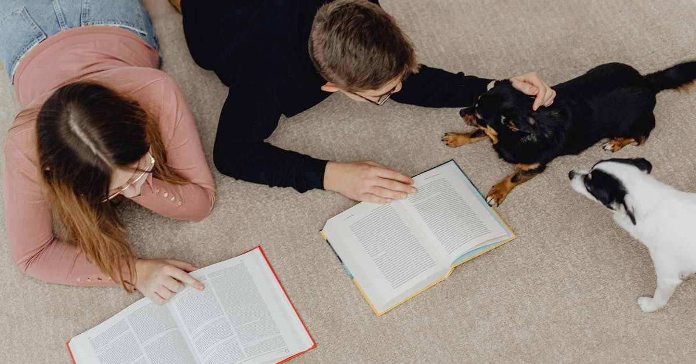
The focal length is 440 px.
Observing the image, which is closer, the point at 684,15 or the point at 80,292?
the point at 80,292

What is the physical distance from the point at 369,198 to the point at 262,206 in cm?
36

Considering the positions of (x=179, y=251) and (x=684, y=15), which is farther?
(x=684, y=15)

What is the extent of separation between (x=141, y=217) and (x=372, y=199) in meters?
0.72

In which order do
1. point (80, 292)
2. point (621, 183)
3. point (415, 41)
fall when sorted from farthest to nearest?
point (415, 41), point (80, 292), point (621, 183)

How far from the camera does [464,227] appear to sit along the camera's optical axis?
124 centimetres

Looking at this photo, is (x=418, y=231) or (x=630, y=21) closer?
(x=418, y=231)

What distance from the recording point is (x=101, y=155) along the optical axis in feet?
2.77

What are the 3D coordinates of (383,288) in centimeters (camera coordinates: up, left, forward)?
(-29, -10, 120)

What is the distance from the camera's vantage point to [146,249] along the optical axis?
1331 millimetres

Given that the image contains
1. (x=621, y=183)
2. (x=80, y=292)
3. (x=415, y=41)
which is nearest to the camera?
(x=621, y=183)

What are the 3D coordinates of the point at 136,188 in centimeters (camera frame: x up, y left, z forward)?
(-2, 51, 105)

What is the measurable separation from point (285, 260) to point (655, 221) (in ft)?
3.19

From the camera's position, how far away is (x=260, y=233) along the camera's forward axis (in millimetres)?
1353

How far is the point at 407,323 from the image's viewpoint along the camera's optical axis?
123 cm

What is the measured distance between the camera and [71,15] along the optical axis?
1261 millimetres

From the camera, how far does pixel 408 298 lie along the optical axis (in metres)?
1.23

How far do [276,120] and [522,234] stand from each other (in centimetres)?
81

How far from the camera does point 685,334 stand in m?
1.21

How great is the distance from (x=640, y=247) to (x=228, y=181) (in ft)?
4.22

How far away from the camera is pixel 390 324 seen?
1229 millimetres

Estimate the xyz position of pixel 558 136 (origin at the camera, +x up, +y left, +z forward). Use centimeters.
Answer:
(12, -56, 117)

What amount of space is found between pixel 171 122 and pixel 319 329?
678mm
